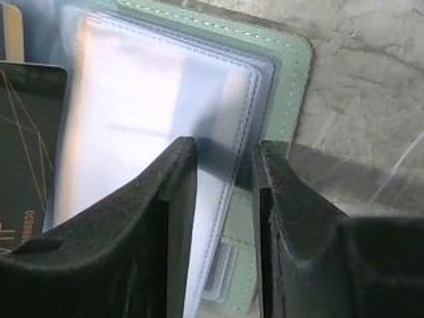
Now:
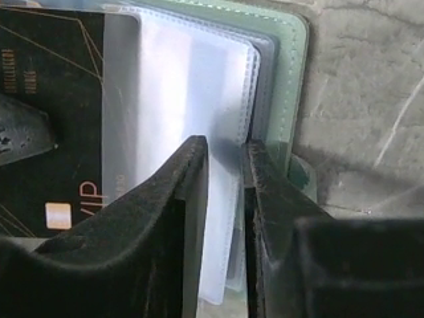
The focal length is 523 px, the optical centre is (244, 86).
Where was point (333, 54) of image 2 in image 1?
[343, 93]
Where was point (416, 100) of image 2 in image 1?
[420, 144]
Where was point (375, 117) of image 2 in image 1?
[377, 156]
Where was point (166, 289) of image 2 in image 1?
on the gripper
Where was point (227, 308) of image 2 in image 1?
out of view
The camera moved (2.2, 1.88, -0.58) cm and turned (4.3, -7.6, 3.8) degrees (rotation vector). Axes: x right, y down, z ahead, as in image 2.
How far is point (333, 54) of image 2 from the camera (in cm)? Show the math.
Match in image 1: (343, 93)
Lens distortion: small
With the camera's turn undone = (343, 93) rotated by (-4.3, 7.6, -3.8) degrees = (419, 124)
Shift in x = 419 − 333 = 86 px
Pixels from centre = 419 − 244 = 175 px
Depth = (focal length × move right − pixels from centre × move ahead) ÷ shift = (523 × 2.2 − 175 × (-0.58)) ÷ 86 = (1150.6 − (-101.5)) ÷ 86 = 1252.1 ÷ 86 = 14.6 cm
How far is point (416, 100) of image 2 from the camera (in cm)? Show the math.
Match in image 1: (420, 144)
Lens distortion: small
With the camera's turn undone = (420, 144) rotated by (-4.3, 7.6, -3.8) degrees = (509, 174)
Shift in x = 509 − 416 = 93 px
Pixels from centre = 509 − 244 = 265 px
Depth = (focal length × move right − pixels from centre × move ahead) ÷ shift = (523 × 2.2 − 265 × (-0.58)) ÷ 93 = (1150.6 − (-153.7)) ÷ 93 = 1304.3 ÷ 93 = 14.0 cm
